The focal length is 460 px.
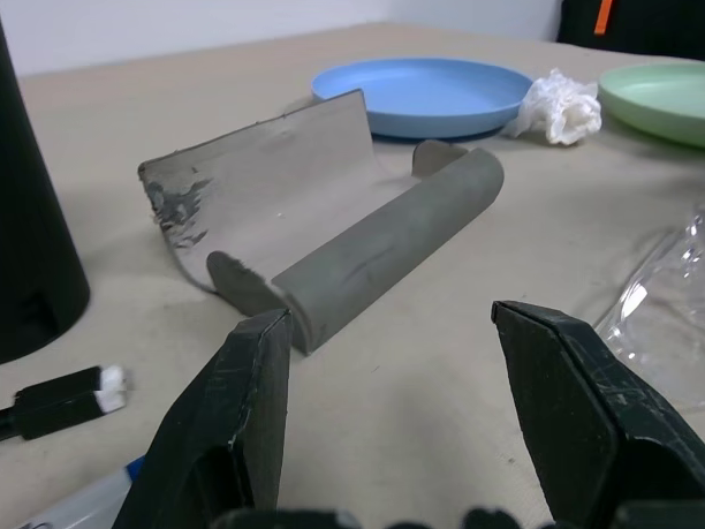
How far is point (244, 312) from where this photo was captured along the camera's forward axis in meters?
0.18

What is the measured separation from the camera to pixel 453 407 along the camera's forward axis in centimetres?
14.9

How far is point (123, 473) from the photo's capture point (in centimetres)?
12.2

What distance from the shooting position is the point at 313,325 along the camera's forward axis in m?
0.16

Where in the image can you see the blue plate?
(423, 92)

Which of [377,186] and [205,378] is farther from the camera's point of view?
[377,186]

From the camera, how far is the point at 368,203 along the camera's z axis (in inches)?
10.17

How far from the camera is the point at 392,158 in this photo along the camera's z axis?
31.1 cm

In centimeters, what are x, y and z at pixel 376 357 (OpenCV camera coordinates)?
(0.9, 3.4, 16.7)

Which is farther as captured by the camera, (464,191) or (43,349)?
(464,191)

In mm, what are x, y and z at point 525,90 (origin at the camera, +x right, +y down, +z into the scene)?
(145, -146, 382)

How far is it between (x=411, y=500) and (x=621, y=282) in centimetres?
13.8

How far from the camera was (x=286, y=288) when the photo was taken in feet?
0.52

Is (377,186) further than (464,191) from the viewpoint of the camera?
Yes

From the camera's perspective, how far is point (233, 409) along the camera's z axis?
6.5 centimetres

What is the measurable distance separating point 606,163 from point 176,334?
284 mm

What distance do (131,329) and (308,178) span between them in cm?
12.7

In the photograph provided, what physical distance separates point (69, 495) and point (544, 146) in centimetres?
33.1
